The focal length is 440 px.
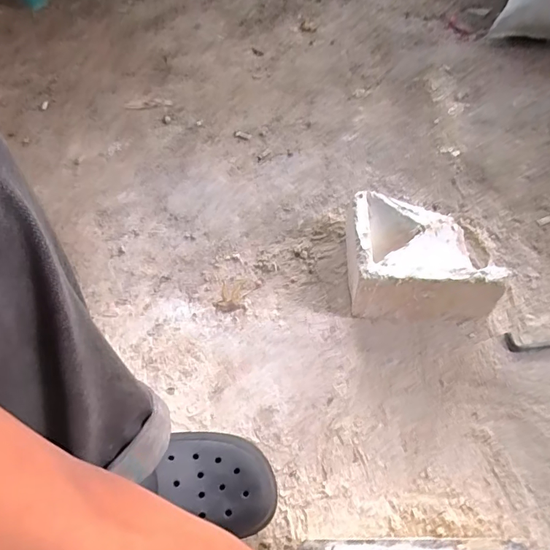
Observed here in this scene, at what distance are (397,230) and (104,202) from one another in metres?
0.517

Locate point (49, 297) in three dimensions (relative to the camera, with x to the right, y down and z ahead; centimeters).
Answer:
(-11.7, 1.2, 22.9)

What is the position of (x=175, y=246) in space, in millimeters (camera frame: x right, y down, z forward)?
(-168, -47, 741)

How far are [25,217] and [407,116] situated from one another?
0.869m

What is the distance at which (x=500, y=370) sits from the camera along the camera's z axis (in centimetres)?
60.3

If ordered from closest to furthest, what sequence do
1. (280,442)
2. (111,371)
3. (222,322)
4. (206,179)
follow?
(111,371)
(280,442)
(222,322)
(206,179)

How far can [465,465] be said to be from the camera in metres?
0.544

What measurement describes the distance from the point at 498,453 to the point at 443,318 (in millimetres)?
190

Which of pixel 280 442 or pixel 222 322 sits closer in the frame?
pixel 280 442

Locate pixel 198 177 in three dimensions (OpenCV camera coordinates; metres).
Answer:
(-0.147, -0.186, 0.841)

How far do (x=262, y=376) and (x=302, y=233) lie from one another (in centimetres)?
27.4

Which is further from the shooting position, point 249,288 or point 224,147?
point 224,147

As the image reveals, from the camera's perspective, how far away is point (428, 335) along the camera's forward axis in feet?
2.090

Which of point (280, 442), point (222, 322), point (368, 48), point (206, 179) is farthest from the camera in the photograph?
point (368, 48)

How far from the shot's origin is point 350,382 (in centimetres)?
59.9

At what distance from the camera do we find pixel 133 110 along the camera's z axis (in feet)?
3.186

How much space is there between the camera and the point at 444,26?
3.824 ft

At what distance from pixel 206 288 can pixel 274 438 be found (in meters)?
0.254

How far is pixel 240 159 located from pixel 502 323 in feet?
1.800

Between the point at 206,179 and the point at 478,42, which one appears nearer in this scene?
the point at 206,179

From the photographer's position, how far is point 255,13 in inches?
48.50

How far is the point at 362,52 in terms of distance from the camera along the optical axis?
43.63 inches

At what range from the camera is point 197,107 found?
3.195ft
